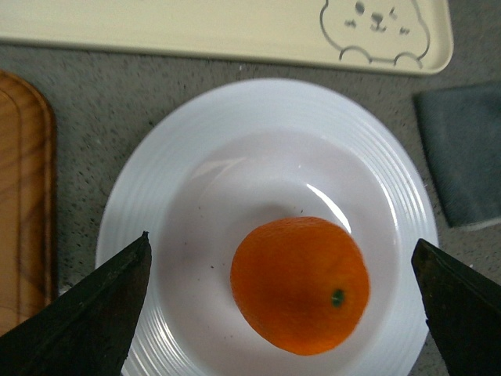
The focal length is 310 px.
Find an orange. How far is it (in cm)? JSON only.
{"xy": [300, 277], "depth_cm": 13.8}
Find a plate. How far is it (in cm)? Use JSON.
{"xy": [256, 152], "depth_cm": 20.1}
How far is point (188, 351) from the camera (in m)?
0.168
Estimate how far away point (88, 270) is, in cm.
17.8
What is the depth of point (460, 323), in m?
0.081
